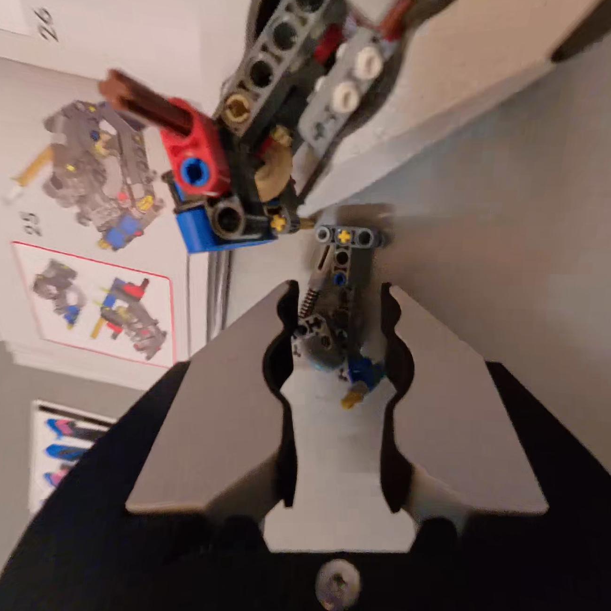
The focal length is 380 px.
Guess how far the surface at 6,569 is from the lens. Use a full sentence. In camera coordinates, the surface at 6,569 has a depth of 5.8 cm.
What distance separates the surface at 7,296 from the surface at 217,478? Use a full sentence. The surface at 7,296 and the surface at 217,478 sit about 16.9 cm from each other.
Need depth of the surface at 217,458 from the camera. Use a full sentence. The surface at 217,458 appears at a camera distance of 7.1 cm.
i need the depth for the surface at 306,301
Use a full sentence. Seen from the camera, the surface at 306,301 lies at a depth of 15.7 cm.
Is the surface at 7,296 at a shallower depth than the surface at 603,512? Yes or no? No.
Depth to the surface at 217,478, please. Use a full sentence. The distance from the camera to the surface at 217,478 comes out to 6.8 cm.
